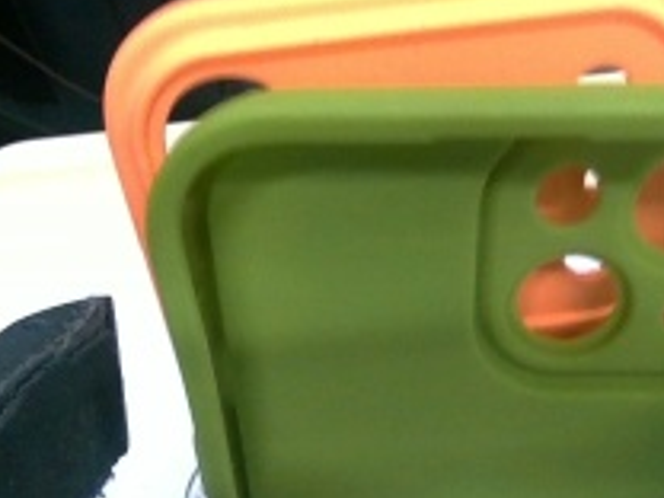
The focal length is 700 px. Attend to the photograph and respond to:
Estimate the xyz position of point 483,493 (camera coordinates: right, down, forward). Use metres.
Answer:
(0.022, 0.036, 0.098)

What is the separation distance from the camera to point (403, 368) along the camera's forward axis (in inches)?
3.55

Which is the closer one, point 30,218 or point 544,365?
point 544,365

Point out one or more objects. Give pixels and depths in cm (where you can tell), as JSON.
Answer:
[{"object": "orange phone case", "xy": [413, 43]}, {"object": "plain green phone case", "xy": [509, 391], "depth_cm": 9.1}]

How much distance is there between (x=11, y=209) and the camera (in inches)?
12.47

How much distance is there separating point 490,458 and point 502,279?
0.028 meters

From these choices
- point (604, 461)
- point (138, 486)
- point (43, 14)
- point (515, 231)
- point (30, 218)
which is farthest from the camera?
point (43, 14)

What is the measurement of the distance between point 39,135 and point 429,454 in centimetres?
115.6

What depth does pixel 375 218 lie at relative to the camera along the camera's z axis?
70 mm

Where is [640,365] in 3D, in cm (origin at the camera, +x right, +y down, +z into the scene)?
(4.1, 1.5, 8.8)

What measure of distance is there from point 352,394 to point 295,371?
0.052 ft

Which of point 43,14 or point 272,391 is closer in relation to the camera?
point 272,391

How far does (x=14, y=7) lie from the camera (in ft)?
3.593

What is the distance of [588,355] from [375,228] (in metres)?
0.038

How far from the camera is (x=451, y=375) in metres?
0.090

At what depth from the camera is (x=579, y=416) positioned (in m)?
0.092

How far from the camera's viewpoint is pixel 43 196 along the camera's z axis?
0.320 meters

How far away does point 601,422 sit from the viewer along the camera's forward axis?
0.301ft
